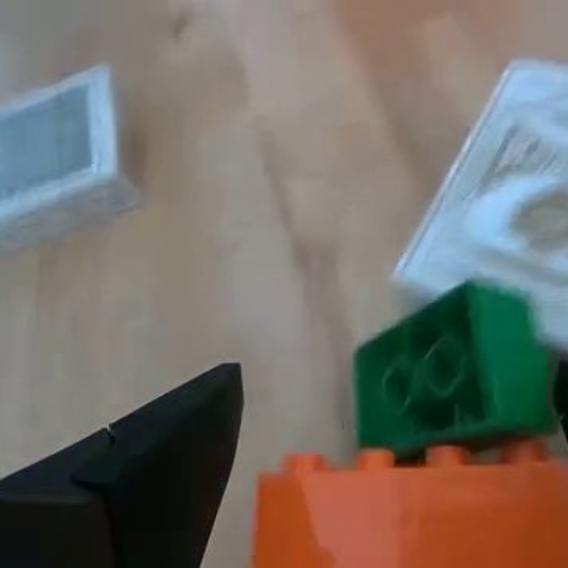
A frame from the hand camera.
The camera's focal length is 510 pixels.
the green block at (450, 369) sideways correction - 1.3 cm to the right
